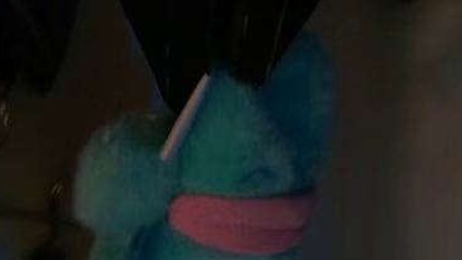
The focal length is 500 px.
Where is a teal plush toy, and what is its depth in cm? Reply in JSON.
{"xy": [197, 227], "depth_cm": 10.4}
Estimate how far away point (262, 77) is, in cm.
9.0
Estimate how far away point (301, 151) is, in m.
0.106
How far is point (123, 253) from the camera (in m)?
0.106
